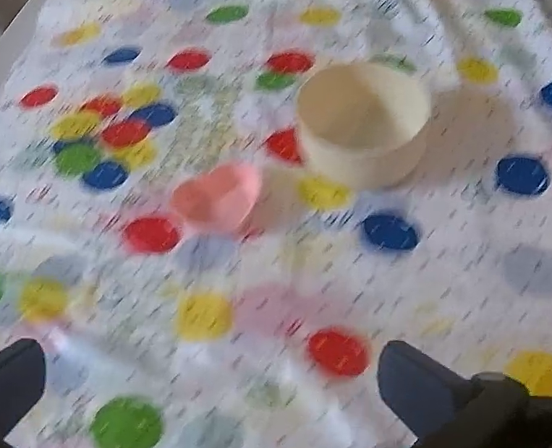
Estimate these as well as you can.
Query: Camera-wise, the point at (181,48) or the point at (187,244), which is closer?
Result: the point at (187,244)
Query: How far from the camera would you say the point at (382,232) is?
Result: approximately 405 millimeters
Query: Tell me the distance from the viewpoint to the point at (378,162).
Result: approximately 390 millimeters
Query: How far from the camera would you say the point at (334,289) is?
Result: approximately 380 millimeters
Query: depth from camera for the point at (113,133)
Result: approximately 511 millimeters
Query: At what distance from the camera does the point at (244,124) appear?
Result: approximately 492 millimeters
